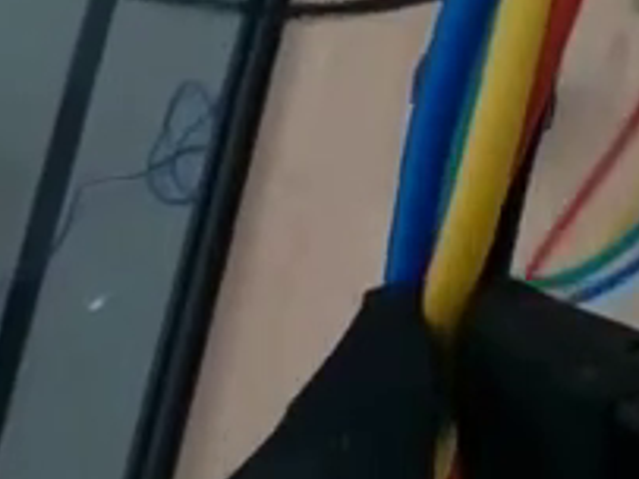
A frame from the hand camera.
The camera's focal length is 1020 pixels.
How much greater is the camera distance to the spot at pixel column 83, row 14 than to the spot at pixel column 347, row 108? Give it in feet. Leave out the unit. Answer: 4.4
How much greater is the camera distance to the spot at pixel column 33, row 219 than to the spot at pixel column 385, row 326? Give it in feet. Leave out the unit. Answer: 5.8
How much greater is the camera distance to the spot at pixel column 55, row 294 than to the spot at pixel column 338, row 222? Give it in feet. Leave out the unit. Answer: 4.0
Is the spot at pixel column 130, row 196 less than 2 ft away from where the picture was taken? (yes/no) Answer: no
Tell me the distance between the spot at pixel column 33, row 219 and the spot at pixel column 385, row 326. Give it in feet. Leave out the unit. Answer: 6.0
